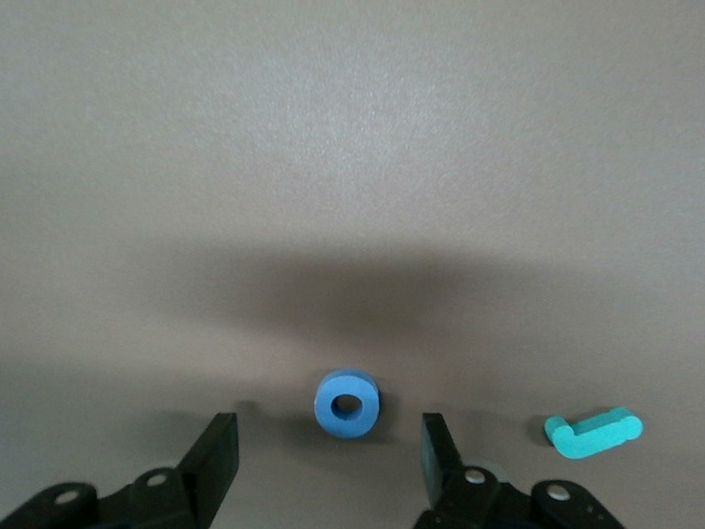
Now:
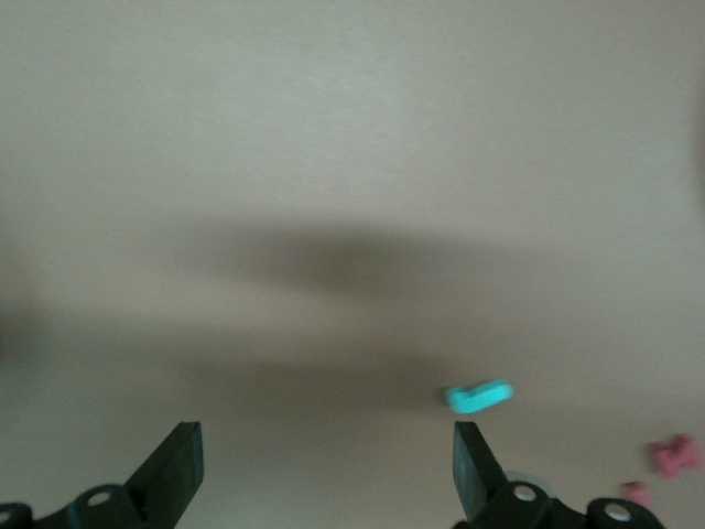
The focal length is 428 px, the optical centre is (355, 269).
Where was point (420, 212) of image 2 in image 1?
[514, 150]
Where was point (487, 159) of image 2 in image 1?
[620, 67]
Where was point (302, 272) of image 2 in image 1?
[337, 240]
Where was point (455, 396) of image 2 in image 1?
[559, 431]
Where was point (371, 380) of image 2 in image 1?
[436, 406]
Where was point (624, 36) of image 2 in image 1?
out of view
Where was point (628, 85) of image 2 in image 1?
out of view
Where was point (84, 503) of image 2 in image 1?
on the gripper
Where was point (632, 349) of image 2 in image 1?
out of view
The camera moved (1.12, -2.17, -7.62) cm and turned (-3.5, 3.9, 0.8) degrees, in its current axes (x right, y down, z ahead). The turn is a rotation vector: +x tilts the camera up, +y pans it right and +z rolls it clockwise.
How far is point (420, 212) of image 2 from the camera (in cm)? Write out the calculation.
In image 1: (514, 150)
Lens distortion: small
Without the rotation = (514, 150) rotated by (3.5, -3.9, -0.8) degrees = (482, 122)
Parallax in y = 122 - 212 = -90 px
Pixels from centre = 122 - 269 = -147 px
Depth = (focal length · move down - pixels from centre · move ahead) / parallax = (428 · (-2.17) - (-147) · (-7.62)) / (-90) = (-928.76 - 1120.14) / (-90) = -2048.9 / (-90) = 22.8 cm
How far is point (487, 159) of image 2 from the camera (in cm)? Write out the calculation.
In image 1: (620, 67)
Lens distortion: small
Without the rotation = (620, 67) rotated by (3.5, -3.9, -0.8) degrees = (586, 39)
Parallax in y = 39 - 159 = -120 px
Pixels from centre = 39 - 269 = -230 px
Depth = (focal length · move down - pixels from centre · move ahead) / parallax = (428 · (-2.17) - (-230) · (-7.62)) / (-120) = (-928.76 - 1752.6) / (-120) = -2681.36 / (-120) = 22.3 cm
